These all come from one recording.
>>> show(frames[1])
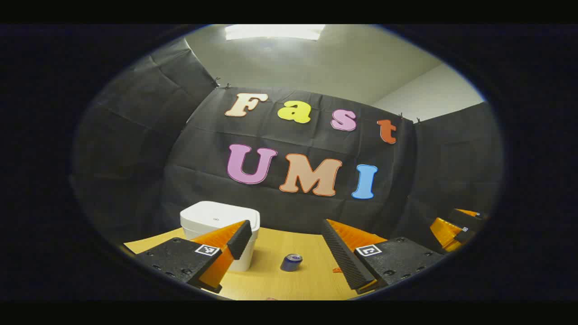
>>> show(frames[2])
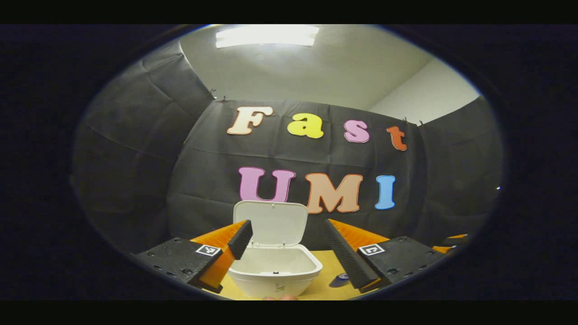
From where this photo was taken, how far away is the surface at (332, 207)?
approximately 0.728 m
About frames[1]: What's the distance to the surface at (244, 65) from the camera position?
approximately 1.414 m
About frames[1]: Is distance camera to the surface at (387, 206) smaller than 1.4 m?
yes
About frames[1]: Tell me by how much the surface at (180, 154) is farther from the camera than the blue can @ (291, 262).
approximately 0.449 m
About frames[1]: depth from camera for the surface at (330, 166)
approximately 0.846 m
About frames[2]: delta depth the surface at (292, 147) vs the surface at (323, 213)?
approximately 0.111 m
